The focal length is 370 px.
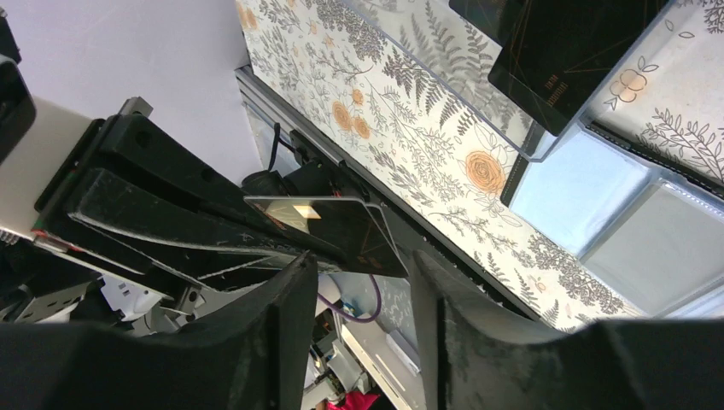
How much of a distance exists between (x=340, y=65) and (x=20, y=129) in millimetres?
316

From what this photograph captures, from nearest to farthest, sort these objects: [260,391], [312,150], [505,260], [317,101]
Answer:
[260,391] < [505,260] < [317,101] < [312,150]

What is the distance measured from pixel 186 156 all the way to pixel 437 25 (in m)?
0.207

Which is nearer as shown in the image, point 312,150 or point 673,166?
point 673,166

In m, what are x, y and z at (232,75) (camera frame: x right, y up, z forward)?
(-0.259, 0.260, 0.716)

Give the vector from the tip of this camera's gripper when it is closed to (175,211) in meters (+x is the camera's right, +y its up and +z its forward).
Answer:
(-0.086, 0.017, 0.018)

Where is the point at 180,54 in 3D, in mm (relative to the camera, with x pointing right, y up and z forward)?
(-318, 267, 630)

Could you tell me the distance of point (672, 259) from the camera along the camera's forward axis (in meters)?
0.213

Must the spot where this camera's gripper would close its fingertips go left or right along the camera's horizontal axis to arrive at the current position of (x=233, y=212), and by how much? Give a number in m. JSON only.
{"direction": "left", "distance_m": 0.064}

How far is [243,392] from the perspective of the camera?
6.2cm

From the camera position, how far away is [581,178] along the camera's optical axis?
237 millimetres

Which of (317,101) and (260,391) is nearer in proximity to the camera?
(260,391)

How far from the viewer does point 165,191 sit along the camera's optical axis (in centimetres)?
17.2

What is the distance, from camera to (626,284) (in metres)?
0.245

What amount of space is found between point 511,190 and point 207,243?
22.9cm

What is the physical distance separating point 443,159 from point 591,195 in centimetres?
13.9

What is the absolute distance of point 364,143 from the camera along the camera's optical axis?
0.455 meters

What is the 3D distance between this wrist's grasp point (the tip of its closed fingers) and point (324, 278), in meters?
0.779

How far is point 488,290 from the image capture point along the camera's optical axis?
0.402m

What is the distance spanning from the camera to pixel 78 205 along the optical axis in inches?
5.58

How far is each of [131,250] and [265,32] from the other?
441 mm

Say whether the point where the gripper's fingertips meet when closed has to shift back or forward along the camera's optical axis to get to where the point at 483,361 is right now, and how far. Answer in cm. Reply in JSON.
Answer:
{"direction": "back", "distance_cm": 9.3}

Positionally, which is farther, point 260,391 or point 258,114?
point 258,114

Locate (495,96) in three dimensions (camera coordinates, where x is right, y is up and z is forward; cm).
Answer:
(9.4, 8.2, 26.7)

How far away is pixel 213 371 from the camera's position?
0.167 feet

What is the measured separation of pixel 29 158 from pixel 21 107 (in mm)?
21

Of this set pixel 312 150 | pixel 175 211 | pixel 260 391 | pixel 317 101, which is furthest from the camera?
pixel 312 150
